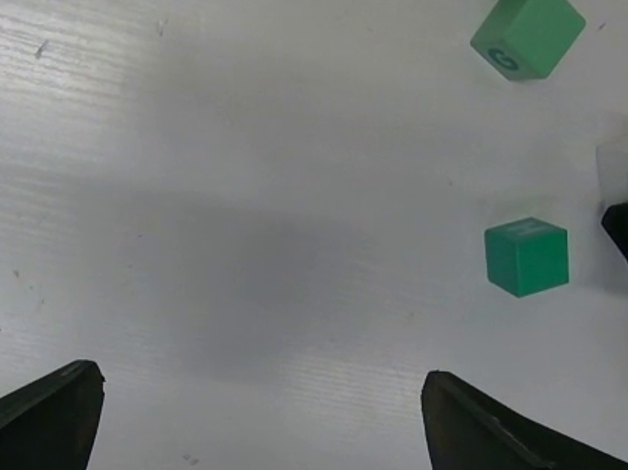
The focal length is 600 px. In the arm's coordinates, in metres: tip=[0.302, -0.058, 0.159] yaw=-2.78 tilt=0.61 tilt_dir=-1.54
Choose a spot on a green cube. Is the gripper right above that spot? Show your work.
Green cube: at (533, 26)
Going straight down, the gripper lands at: (203, 254)
Gap right in the image ≈ 0.140 m
Gap up in the image ≈ 0.102 m
Image right, in the arm's axes = (cos(yaw), sin(yaw)) = (cos(-2.78), sin(-2.78)) = (-0.935, -0.354)
Image up, in the arm's axes = (-sin(yaw), cos(yaw)) = (0.354, -0.935)
Move = gap right × image right + gap up × image up = 0.140 × (-0.935, -0.354) + 0.102 × (0.354, -0.935) = (-0.095, -0.145) m
Goal = tip + move = (0.302, -0.058) + (-0.095, -0.145) = (0.207, -0.203) m
Distance to move = √((-0.095)² + (-0.145)²) = 0.173 m
Lined up (within 0.02 m)? 0.173 ≥ 0.02, so no
